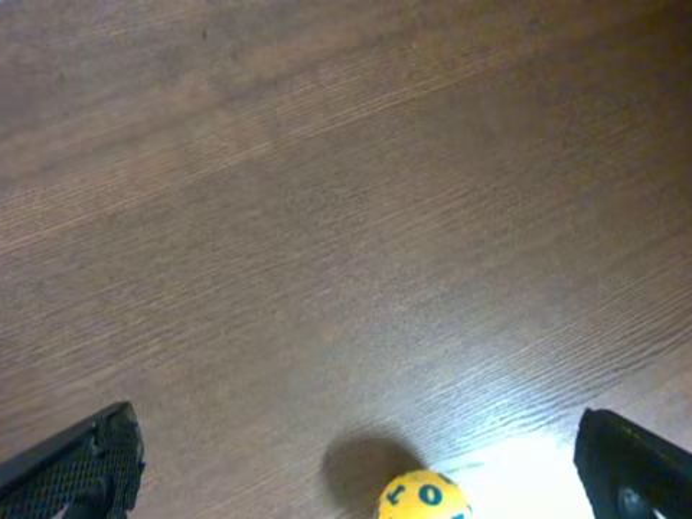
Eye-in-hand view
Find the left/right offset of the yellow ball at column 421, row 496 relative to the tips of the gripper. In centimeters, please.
3.4 cm right

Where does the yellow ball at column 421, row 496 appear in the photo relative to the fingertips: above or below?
below

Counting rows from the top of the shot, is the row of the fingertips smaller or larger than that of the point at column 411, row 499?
smaller

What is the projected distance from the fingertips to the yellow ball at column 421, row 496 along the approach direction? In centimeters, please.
12.7 cm

